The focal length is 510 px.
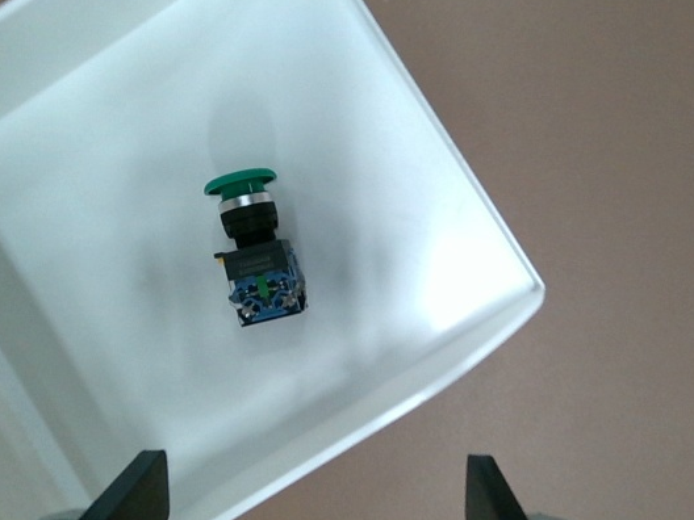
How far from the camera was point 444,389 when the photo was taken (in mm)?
350

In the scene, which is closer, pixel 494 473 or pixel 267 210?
pixel 494 473

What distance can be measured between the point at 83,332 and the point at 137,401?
0.176ft

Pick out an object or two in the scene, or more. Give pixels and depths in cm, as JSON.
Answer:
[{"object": "drawer floor", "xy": [90, 227], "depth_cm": 31.3}, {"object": "button", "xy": [250, 247], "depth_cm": 26.9}]

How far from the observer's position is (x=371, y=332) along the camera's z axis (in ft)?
0.990

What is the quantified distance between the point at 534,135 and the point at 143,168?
0.830 ft

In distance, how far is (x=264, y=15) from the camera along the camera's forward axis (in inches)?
12.24

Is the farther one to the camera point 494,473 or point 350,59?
point 350,59

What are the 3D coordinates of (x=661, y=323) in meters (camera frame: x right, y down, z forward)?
(0.212, 0.043, 0.335)

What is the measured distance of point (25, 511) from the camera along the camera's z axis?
0.324 m

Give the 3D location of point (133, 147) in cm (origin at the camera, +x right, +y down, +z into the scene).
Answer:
(-13.0, -6.8, 31.3)

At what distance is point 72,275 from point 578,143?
0.336 meters

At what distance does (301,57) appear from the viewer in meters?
0.309

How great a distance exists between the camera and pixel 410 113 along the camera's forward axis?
304 mm

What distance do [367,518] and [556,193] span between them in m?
0.263

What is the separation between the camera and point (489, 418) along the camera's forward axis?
346 millimetres

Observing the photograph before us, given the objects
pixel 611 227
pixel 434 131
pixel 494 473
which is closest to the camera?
pixel 494 473

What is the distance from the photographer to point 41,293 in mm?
314
